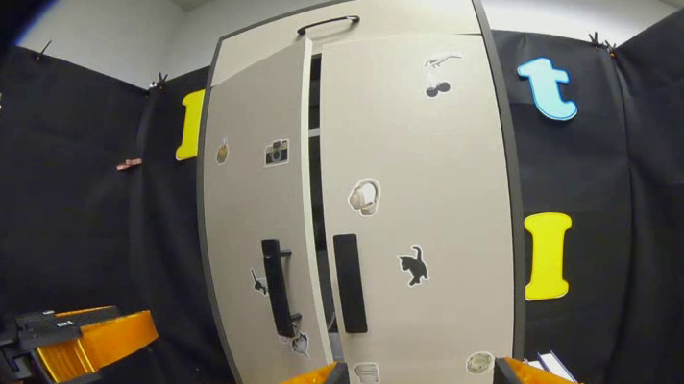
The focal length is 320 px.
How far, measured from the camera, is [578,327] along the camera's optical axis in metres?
0.757

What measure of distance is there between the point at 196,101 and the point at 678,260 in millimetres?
1906

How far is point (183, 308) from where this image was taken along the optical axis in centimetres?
104.3

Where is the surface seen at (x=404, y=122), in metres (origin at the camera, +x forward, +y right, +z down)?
(0.419, 0.084, -0.112)

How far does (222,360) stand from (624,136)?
185.4cm

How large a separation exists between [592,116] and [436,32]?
847 mm

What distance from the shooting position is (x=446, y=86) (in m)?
0.415

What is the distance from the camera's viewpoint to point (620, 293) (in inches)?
28.30

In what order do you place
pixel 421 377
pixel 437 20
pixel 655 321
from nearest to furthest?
pixel 421 377, pixel 437 20, pixel 655 321

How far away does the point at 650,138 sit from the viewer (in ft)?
2.134

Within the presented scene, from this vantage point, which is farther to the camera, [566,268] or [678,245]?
[566,268]

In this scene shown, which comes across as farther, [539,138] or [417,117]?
[539,138]

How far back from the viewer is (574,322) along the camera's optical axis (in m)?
0.766

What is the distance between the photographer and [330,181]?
0.431 meters

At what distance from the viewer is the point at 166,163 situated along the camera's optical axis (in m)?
1.165

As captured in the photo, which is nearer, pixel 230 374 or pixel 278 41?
pixel 278 41

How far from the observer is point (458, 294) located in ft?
1.214

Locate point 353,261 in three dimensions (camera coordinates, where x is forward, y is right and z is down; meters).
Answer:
(0.401, 0.013, 0.104)

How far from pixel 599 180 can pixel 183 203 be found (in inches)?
61.10

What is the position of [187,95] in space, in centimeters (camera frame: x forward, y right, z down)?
(121.5, -71.7, -50.1)

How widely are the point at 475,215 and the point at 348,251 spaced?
7.03 inches

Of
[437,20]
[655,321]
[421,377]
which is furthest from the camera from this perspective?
[655,321]

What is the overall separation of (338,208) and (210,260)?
282 millimetres
